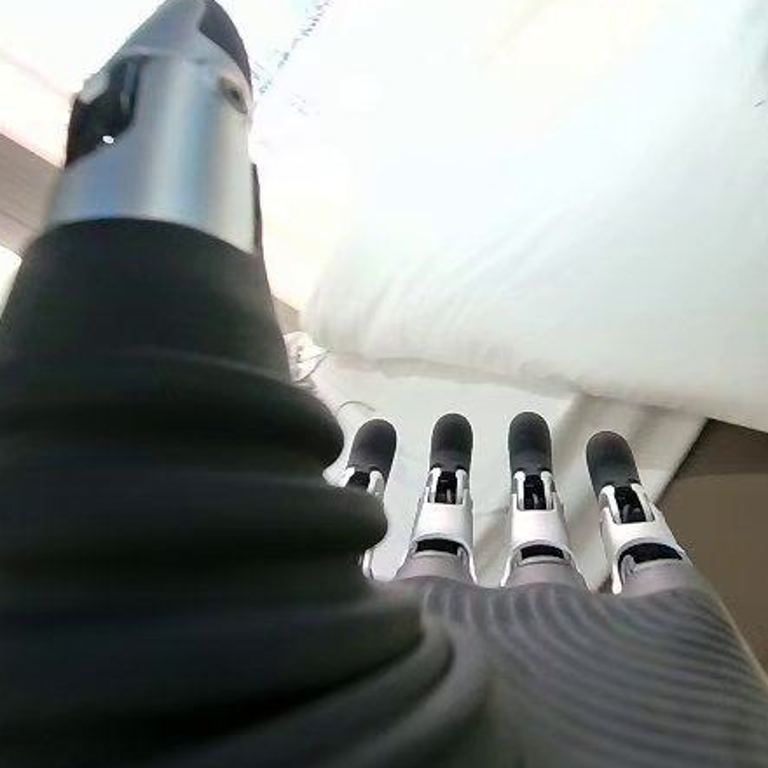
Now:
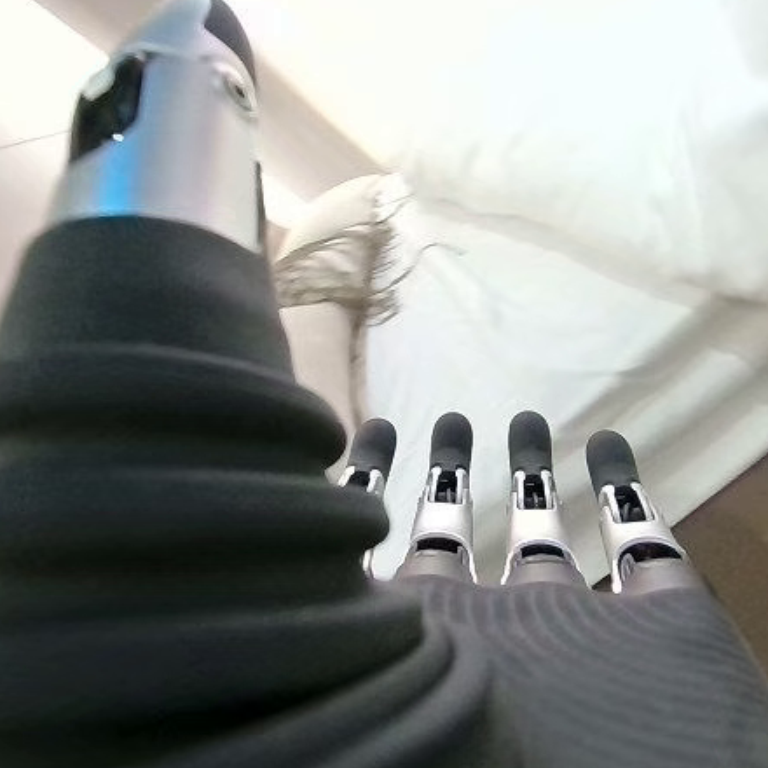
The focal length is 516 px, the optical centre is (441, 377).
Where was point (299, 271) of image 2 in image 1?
hidden
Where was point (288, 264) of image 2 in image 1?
hidden
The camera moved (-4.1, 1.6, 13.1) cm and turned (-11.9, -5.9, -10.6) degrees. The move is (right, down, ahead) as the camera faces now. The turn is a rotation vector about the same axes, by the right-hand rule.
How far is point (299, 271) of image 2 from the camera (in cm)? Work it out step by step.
Match in image 1: hidden, so can't triangulate
Depth ≈ 107.3 cm
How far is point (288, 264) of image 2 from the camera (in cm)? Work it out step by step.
Match in image 1: hidden, so can't triangulate
Depth ≈ 112.3 cm
